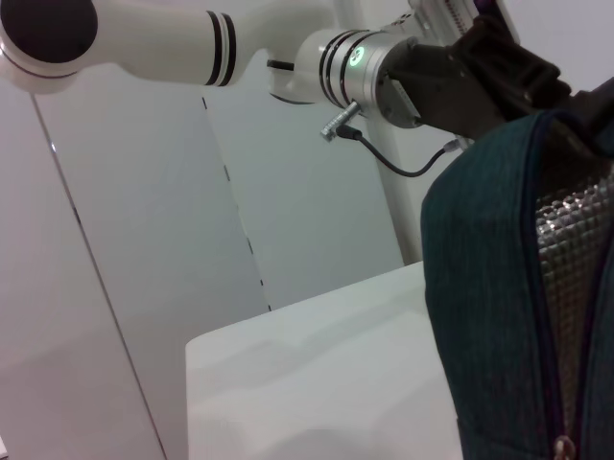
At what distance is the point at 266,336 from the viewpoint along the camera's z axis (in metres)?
0.604

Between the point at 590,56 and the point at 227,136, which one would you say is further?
the point at 227,136

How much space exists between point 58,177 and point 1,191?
0.127 meters

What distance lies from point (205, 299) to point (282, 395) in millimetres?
992

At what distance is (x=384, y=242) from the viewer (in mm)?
1406

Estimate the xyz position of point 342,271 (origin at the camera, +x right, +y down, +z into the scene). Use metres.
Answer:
(0.070, 0.098, 1.419)

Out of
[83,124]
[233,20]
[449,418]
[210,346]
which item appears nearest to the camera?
[449,418]

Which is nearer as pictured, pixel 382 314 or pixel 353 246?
pixel 382 314

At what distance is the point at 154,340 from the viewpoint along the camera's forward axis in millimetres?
1418

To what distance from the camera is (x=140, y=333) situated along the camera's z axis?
1411mm

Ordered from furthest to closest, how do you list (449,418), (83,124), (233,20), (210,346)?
1. (83,124)
2. (210,346)
3. (233,20)
4. (449,418)

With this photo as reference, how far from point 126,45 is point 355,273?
105.2cm

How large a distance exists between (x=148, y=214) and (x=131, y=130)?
0.646 feet

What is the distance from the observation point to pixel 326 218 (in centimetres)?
139.0

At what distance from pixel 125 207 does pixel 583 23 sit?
104.9 cm

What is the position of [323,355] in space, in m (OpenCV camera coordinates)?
(0.009, 0.110, 0.517)

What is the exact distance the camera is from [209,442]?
41.4cm

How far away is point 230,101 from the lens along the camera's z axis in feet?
4.387

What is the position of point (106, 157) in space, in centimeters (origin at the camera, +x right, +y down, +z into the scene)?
(-48.1, -17.2, 135.6)

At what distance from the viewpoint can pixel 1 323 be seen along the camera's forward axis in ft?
4.472

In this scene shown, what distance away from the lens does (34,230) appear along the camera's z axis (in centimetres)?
135.2

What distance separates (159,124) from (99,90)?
0.488 ft
